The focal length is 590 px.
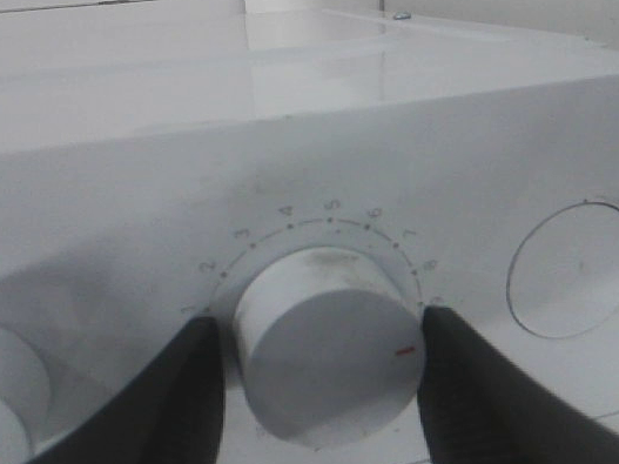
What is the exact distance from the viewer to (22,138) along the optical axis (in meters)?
0.110

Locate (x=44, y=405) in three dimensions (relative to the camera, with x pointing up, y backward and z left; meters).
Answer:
(-0.033, -0.113, 0.050)

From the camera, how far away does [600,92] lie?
12.5 centimetres

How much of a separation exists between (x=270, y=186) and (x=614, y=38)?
127 mm

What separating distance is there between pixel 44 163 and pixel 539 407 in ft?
0.298

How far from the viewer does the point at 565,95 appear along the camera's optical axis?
12.3 cm

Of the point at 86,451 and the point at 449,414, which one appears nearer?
the point at 86,451

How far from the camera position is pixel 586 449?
7.7 cm

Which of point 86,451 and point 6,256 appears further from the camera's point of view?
point 6,256

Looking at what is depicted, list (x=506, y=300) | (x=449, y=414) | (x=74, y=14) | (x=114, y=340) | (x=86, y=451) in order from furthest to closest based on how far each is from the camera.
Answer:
(x=74, y=14) → (x=506, y=300) → (x=114, y=340) → (x=449, y=414) → (x=86, y=451)

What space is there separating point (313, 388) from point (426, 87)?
6.7 cm

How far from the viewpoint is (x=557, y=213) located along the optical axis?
13.3 centimetres

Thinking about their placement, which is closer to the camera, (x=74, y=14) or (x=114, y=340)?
(x=114, y=340)

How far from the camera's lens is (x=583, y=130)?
0.415 feet

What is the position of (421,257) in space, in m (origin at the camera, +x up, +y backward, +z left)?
(-0.006, -0.129, -0.024)

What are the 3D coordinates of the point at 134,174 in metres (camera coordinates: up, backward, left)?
(0.011, -0.108, 0.032)

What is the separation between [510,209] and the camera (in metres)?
0.129

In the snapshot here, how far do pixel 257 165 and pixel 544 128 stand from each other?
0.201 ft

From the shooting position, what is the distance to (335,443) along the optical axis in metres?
0.120

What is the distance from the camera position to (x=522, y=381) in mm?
95

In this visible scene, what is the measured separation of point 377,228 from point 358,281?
17 mm

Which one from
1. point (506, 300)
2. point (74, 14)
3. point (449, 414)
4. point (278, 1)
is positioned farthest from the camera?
point (74, 14)
